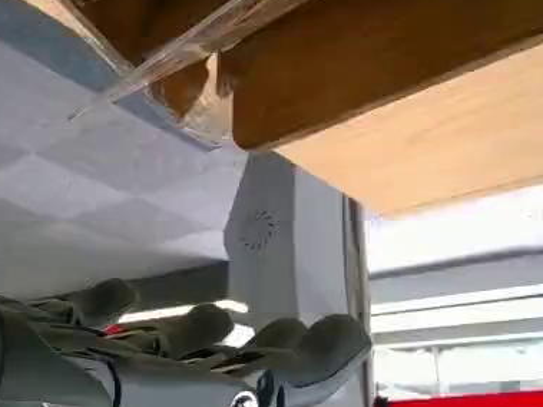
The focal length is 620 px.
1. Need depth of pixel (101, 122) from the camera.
Close to 199.0 centimetres.
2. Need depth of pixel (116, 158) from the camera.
Close to 225.4 centimetres.
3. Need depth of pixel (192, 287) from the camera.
Close to 360.9 centimetres.
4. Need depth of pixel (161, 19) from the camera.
Close to 17.7 centimetres.
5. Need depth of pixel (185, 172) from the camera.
Close to 237.3 centimetres.
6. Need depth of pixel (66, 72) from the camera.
Close to 172.7 centimetres.
